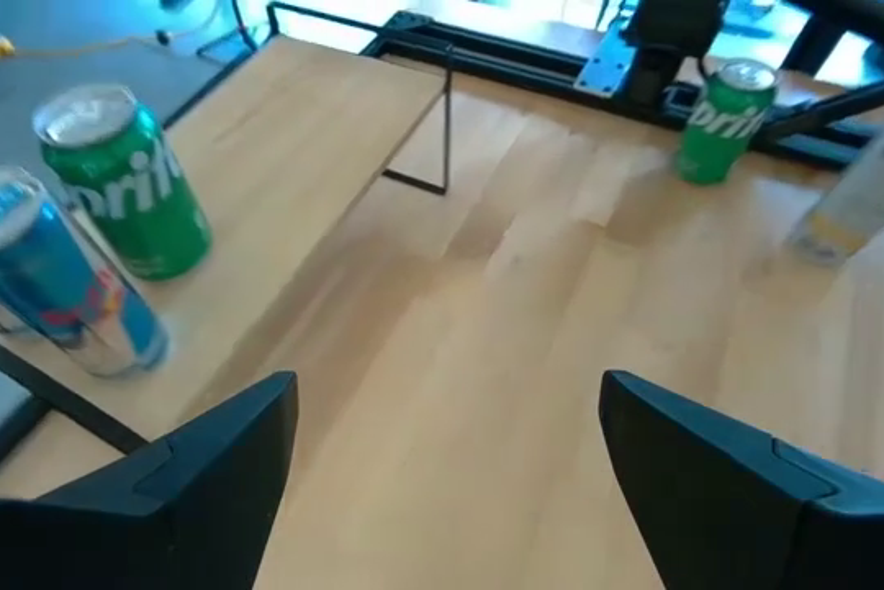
What's the sideways correction so the jaws line up with the green can located at (107, 154)?
A. right: 17.2 cm
B. left: 17.2 cm
Answer:
B
you're the gripper. is the can lid located at (85, 115) less than 20 cm from your fingertips?
A. Yes
B. No
Answer:
B
For this image, determine the depth of the green can located at (107, 154).
A. 29.5 cm
B. 62.5 cm
Answer:
A
